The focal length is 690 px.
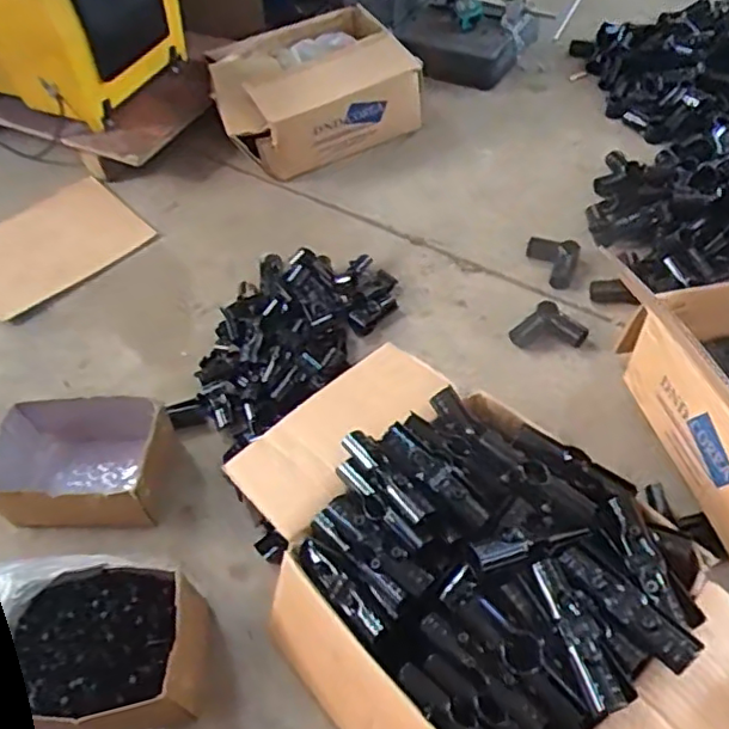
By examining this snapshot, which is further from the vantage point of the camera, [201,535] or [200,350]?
[200,350]

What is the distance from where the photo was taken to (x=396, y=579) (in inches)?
25.64

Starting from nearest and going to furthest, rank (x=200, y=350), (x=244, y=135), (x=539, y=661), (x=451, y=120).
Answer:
(x=539, y=661), (x=200, y=350), (x=244, y=135), (x=451, y=120)

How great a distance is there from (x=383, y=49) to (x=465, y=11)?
277 mm

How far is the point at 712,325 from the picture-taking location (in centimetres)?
90.7

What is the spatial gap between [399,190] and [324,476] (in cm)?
67.0

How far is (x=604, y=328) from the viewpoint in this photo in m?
1.018

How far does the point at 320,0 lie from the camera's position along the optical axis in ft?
6.073

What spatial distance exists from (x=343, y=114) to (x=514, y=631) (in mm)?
982

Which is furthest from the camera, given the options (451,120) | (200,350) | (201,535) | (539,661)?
(451,120)

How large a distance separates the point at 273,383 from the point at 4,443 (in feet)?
1.165

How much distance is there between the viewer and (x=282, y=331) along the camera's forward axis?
1005 millimetres

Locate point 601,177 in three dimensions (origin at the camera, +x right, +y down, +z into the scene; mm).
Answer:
(414, -327, 1203)

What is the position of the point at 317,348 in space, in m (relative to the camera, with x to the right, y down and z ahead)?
(-0.069, -0.024, 1.005)

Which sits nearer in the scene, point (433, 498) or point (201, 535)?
point (433, 498)

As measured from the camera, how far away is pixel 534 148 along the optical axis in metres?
1.288

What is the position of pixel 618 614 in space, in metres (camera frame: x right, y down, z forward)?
(0.222, 0.219, 0.604)

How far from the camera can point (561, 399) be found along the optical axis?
961 mm

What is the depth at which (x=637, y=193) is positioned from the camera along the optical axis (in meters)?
1.123

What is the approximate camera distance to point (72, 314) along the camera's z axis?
3.884ft

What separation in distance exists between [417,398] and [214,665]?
0.377 m

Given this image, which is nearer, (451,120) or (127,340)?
(127,340)

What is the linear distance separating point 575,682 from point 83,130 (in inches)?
52.23
